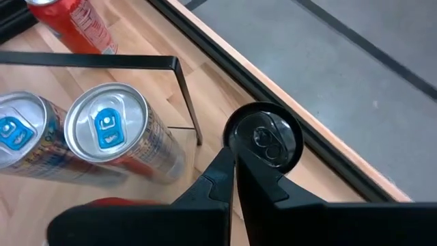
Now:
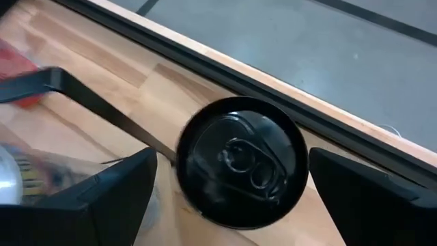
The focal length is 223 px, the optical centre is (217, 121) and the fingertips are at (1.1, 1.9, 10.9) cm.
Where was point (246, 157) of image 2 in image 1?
[266, 139]
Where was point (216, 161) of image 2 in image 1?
[248, 137]
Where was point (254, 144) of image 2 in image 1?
[273, 133]
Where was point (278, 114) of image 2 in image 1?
[293, 121]
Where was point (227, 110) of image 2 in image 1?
[261, 109]
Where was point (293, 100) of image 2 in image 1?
[306, 122]
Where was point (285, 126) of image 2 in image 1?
[294, 129]
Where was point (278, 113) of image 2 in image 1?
[293, 120]
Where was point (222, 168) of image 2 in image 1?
[250, 141]
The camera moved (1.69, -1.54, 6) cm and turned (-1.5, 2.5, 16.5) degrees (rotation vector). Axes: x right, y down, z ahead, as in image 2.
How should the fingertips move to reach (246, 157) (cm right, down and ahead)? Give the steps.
Same point in image 1: (266, 139)
Lens distortion: small
With the camera's turn undone = (266, 139) rotated by (1.5, -2.5, -16.5) degrees = (258, 120)
Disparity in y = 120 − 157 = -37 px
Pixels from centre = 120 − 121 = -1 px
Depth = (focal length × move down − pixels from centre × move ahead) ÷ disparity = (223 × (-1.54) − (-1) × 6) ÷ (-37) = (-343.42 − (-6)) ÷ (-37) = -337.42 ÷ (-37) = 9.1 cm
Right of the camera = (x − centre x) × depth ÷ focal length = (246 − 217) × 9.1 ÷ 223 = 1.2 cm
Down from the camera = (y − centre y) × depth ÷ focal length = (157 − 121) × 9.1 ÷ 223 = 1.5 cm
Offset = (right, down, depth) − fingertips = (1.2, 1.5, 9.1) − (1.1, 1.9, 10.9) = (0.1, -0.4, -1.8) cm
Between the fingers? yes
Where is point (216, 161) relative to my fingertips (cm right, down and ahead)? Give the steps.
Same point in image 1: (248, 137)
Lens distortion: small
With the camera's turn undone = (248, 137) rotated by (1.5, -2.5, -16.5) degrees = (241, 123)
Disparity in y = 123 − 161 = -38 px
Pixels from centre = 123 − 121 = 2 px
Depth = (focal length × move down − pixels from centre × move ahead) ÷ disparity = (223 × (-1.54) − 2 × 6) ÷ (-38) = (-343.42 − 12) ÷ (-38) = -355.42 ÷ (-38) = 9.4 cm
Right of the camera = (x − centre x) × depth ÷ focal length = (216 − 217) × 9.4 ÷ 223 = 0.0 cm
Down from the camera = (y − centre y) × depth ÷ focal length = (161 − 121) × 9.4 ÷ 223 = 1.7 cm
Offset = (right, down, depth) − fingertips = (0.0, 1.7, 9.4) − (1.1, 1.9, 10.9) = (-1.1, -0.2, -1.5) cm
Between the fingers? yes
